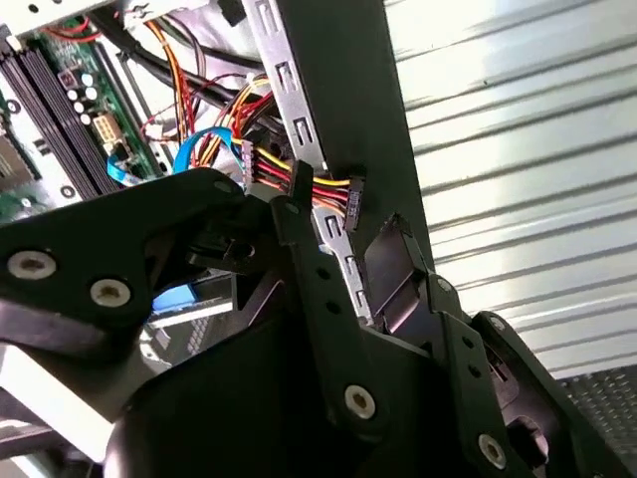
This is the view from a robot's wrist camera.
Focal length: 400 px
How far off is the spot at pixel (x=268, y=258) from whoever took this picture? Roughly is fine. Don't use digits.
Eleven centimetres.
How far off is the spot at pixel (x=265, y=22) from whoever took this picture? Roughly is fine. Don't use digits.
Fourteen centimetres.
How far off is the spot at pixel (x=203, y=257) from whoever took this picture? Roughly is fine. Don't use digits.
Ten centimetres.
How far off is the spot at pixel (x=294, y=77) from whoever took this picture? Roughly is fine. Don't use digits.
Fifteen centimetres.
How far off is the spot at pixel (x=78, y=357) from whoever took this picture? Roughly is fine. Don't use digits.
Six centimetres.
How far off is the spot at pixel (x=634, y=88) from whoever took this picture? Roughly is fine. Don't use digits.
Thirty-two centimetres.
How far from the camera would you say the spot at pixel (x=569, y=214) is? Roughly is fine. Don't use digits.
Thirty-seven centimetres.
